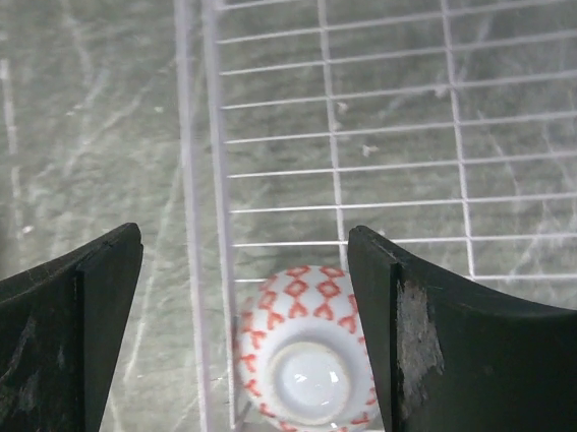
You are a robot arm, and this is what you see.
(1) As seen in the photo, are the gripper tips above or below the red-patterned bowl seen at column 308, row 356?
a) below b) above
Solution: b
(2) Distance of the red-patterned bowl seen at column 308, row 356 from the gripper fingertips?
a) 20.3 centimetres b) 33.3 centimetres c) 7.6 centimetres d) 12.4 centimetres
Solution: d
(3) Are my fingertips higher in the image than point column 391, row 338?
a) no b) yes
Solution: b
